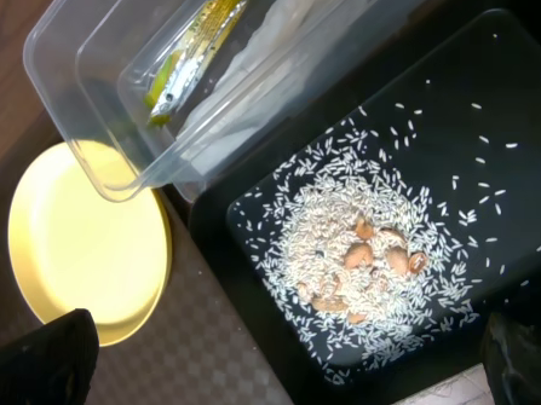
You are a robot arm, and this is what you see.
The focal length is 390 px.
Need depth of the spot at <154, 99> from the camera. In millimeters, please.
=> 308 mm
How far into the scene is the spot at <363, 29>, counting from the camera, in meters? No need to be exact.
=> 0.25 m
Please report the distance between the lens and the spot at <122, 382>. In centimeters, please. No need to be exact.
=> 37 cm
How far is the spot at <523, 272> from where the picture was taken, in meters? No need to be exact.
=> 0.25 m
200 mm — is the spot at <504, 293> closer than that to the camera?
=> no
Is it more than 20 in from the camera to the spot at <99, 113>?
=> no
